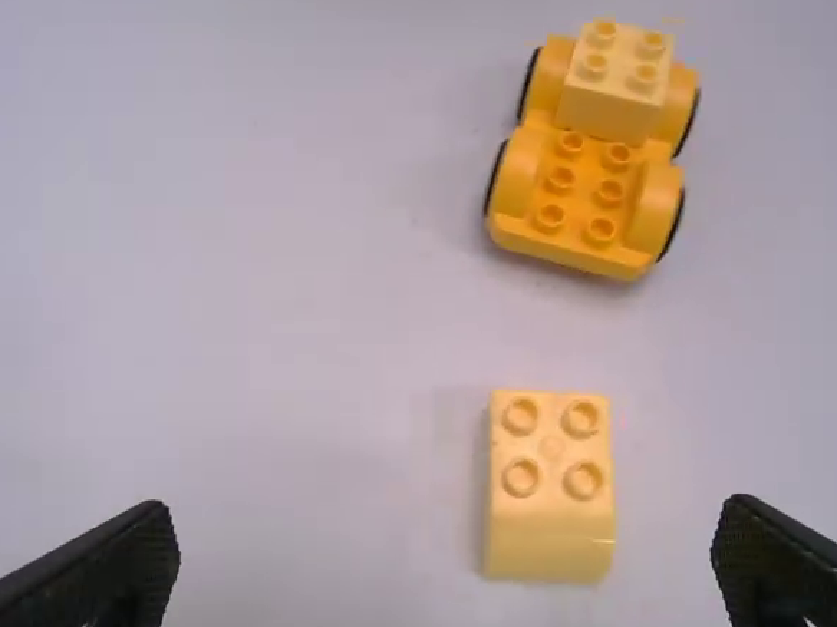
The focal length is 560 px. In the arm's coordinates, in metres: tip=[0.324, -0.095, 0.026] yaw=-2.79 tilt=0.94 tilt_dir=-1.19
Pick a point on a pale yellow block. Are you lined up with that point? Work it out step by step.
Pale yellow block: pixel (615, 85)
Going straight down, the gripper lands at: (455, 563)
Gap right in the picture ≈ 0.053 m
Gap up in the picture ≈ 0.136 m
Picture right, in the arm's axes = (cos(yaw), sin(yaw)) = (cos(-2.79), sin(-2.79)) = (-0.939, -0.344)
Picture up, in the arm's axes = (-sin(yaw), cos(yaw)) = (0.344, -0.939)
Move = gap right × picture right + gap up × picture up = 0.053 × (-0.939, -0.344) + 0.136 × (0.344, -0.939) = (-0.003, -0.146) m
New position = tip + move = (0.324, -0.095) + (-0.003, -0.146) = (0.321, -0.241) m
Length of the move = √((-0.003)² + (-0.146)²) = 0.146 m
Lined up (within 0.02 m)? 0.146 ≥ 0.02, so no
